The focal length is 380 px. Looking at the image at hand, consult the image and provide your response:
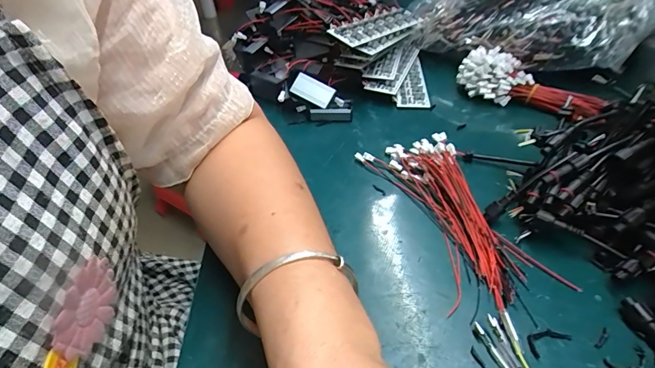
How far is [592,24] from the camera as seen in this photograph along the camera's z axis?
42.2 cm

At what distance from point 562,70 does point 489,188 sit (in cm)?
23.5

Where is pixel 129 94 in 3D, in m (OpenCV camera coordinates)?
(-0.107, -0.049, 0.205)

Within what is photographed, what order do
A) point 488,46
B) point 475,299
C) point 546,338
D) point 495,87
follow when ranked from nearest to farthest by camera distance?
point 546,338 < point 475,299 < point 495,87 < point 488,46

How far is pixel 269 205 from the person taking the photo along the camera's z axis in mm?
218

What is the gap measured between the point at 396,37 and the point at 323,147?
204 millimetres

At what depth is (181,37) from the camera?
22.1 centimetres

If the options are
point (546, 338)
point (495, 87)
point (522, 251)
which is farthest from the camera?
point (495, 87)

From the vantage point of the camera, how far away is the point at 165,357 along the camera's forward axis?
26.3cm

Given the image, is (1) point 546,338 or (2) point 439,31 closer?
(1) point 546,338

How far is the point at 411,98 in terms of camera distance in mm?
476

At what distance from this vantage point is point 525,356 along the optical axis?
21.8 cm

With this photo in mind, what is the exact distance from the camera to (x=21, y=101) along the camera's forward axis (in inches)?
5.45

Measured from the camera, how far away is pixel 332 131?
43.3 cm

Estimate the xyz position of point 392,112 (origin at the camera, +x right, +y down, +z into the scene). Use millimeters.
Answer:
(81, -89, 466)

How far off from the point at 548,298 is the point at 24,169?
29.1cm

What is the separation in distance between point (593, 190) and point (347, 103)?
263mm

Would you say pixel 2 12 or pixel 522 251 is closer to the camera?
pixel 2 12

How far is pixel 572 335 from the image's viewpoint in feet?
0.745

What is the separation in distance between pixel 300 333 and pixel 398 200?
200mm

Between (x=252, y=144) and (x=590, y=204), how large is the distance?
24.9cm

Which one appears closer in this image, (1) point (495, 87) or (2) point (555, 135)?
(2) point (555, 135)

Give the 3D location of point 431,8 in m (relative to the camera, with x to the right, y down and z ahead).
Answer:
(0.163, -0.275, 0.590)
